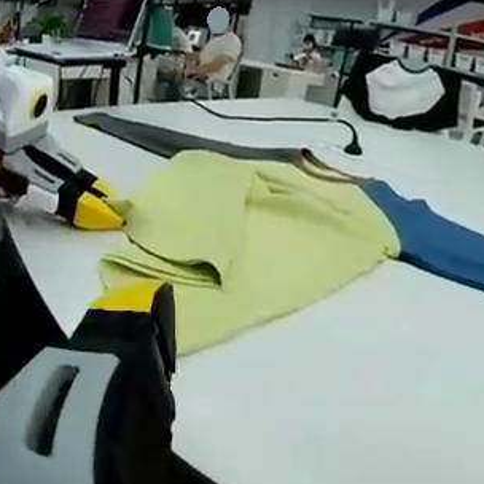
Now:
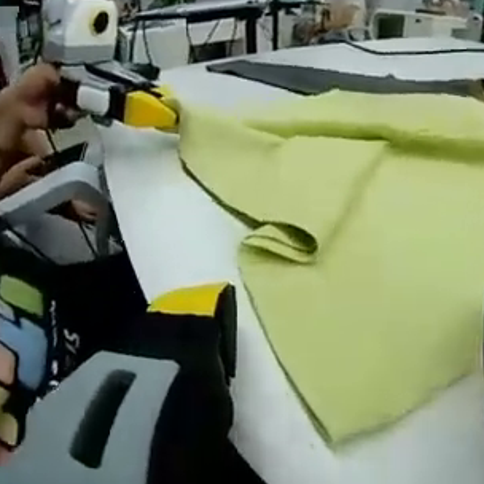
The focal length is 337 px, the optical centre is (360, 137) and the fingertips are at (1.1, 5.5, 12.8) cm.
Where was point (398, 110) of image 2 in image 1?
[230, 173]
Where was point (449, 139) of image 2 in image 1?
[263, 198]
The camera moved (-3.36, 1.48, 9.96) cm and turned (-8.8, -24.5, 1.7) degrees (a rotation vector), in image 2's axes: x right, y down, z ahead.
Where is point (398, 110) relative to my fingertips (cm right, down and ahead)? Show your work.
Match in image 1: (230, 173)
Lens distortion: too large to triangulate
Depth ≈ 33.3 cm
Right of the camera = (x - centre x) × depth / focal length = (398 - 360) × 33.3 / 337 = 3.8 cm
Down from the camera = (y - centre y) × depth / focal length = (110 - 137) × 33.3 / 337 = -2.7 cm
Offset = (right, down, depth) - fingertips = (3.8, -2.7, 33.3) - (1.1, 5.5, 12.8) = (2.7, -8.2, 20.5) cm
Between the fingers? no
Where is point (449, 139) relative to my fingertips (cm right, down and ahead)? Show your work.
Match in image 1: (263, 198)
Lens distortion: too large to triangulate
Depth ≈ 25.7 cm
Right of the camera ≈ 7.0 cm
Down from the camera ≈ 0.1 cm
Offset = (right, down, depth) - fingertips = (7.0, 0.1, 25.7) - (1.1, 5.5, 12.8) = (5.9, -5.4, 12.9) cm
Between the fingers? no
